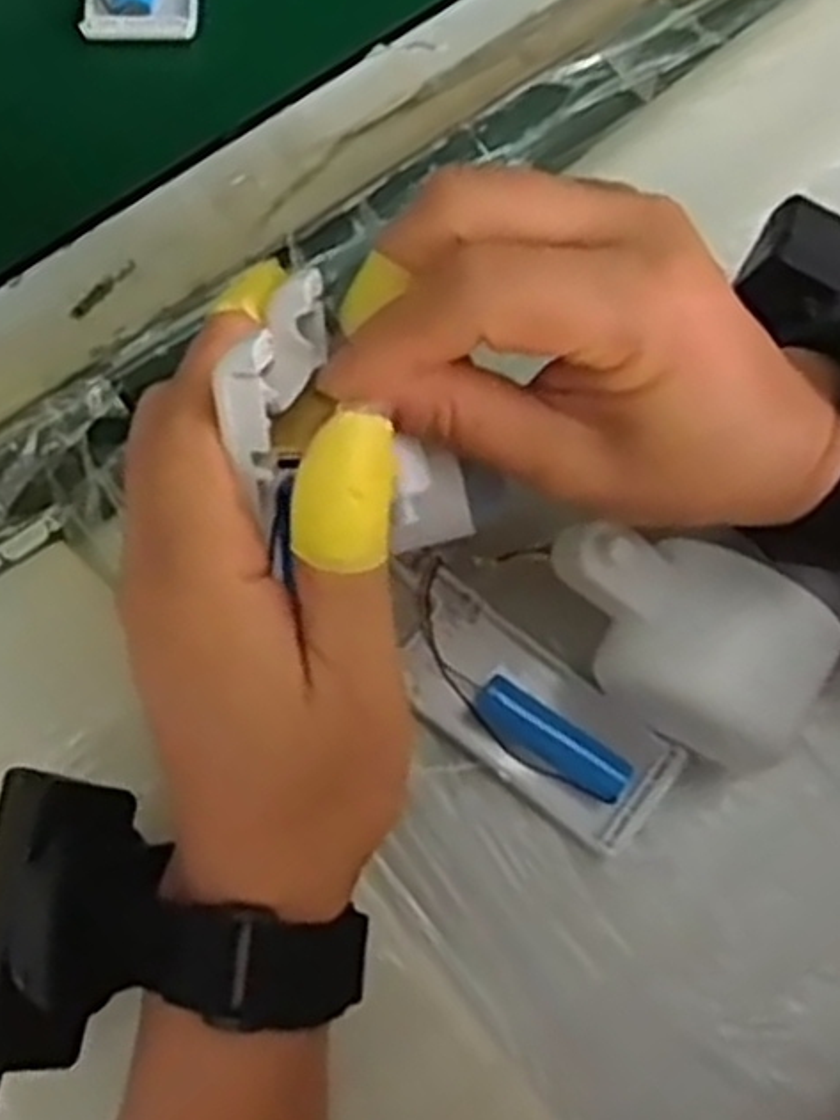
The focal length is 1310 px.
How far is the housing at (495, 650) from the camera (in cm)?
39.1
